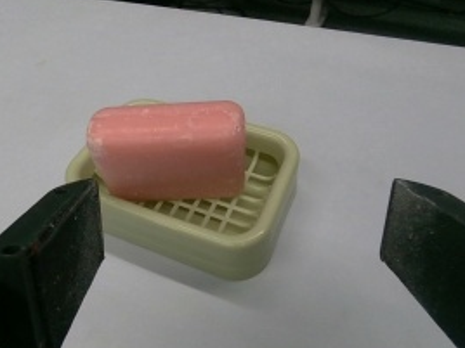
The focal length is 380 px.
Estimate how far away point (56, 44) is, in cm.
36.3
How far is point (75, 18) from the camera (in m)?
0.392
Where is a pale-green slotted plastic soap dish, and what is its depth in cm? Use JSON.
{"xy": [216, 234], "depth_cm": 18.3}
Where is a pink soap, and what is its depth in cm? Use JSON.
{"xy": [167, 148], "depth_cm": 17.9}
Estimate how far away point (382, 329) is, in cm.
18.1
